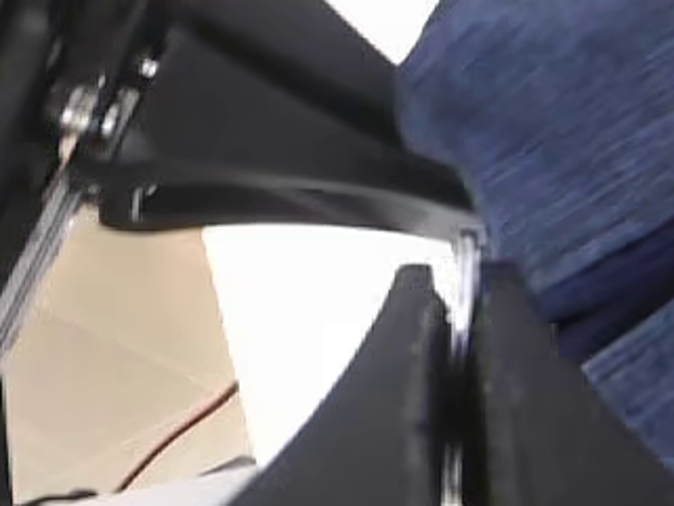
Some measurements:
the point at [423, 1] range from camera: 39.9 centimeters
dist the point at [570, 423] to the point at [397, 372]: 1.6 centimeters
camera range gap the point at [458, 395] over the point at [612, 494]: 3.6 centimeters
real distance the point at [458, 395] to the point at [423, 1]: 31.1 centimeters
the point at [353, 465] camera distance: 8.1 centimeters
3D dist the point at [612, 494] to the point at [353, 465]: 1.9 centimeters
